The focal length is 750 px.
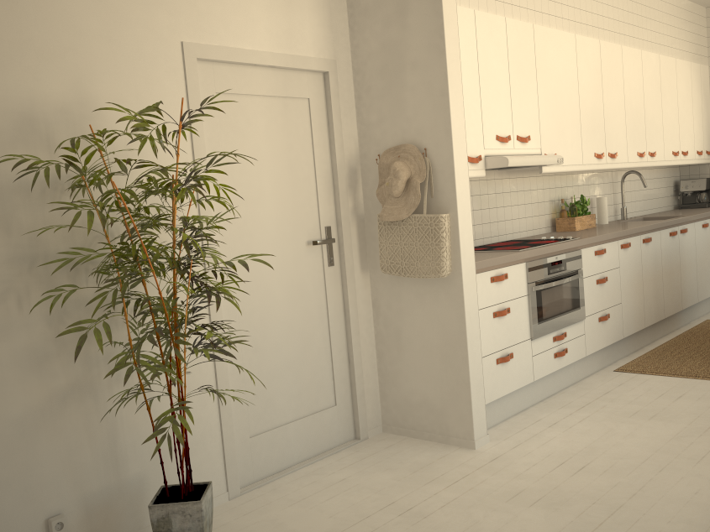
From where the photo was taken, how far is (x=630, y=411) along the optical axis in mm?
4136

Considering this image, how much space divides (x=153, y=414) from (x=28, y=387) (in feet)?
1.78

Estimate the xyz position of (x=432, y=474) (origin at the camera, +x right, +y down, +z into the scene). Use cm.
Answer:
(36, 97, 346)

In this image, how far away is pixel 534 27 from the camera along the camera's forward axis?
188 inches

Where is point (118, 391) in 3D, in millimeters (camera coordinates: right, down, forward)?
(-937, 498, 2966)

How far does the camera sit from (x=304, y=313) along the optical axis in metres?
3.77

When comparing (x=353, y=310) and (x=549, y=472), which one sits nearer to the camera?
(x=549, y=472)

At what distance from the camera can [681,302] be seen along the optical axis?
20.1ft

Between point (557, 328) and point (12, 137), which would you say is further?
point (557, 328)

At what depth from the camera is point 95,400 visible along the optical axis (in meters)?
2.89

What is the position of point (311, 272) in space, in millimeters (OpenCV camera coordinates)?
(-223, 32, 3805)

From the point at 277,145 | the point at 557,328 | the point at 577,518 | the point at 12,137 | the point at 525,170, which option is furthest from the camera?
the point at 525,170

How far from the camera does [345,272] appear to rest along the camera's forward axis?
393 cm

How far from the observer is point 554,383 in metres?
4.59

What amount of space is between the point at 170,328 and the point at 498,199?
303 cm

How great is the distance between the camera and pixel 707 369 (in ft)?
15.9

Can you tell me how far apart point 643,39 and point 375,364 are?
3.89m

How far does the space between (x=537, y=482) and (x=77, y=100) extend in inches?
97.4

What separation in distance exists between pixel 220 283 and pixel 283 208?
3.29 ft

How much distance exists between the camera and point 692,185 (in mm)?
7403

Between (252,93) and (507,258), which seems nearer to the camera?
(252,93)

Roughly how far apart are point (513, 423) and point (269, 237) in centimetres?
171

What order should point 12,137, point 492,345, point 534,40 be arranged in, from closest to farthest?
1. point 12,137
2. point 492,345
3. point 534,40
